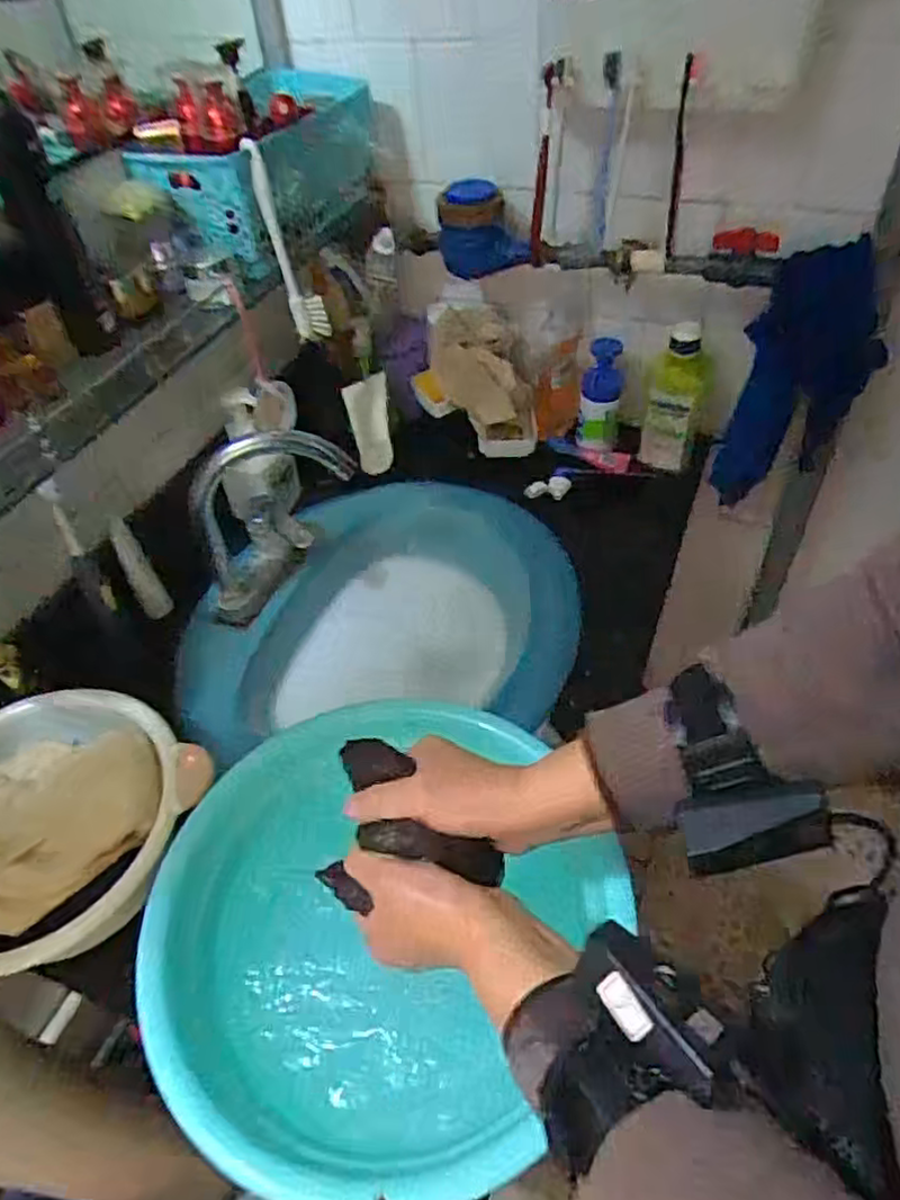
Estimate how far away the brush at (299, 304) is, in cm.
76.8
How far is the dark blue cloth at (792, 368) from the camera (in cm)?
91.2
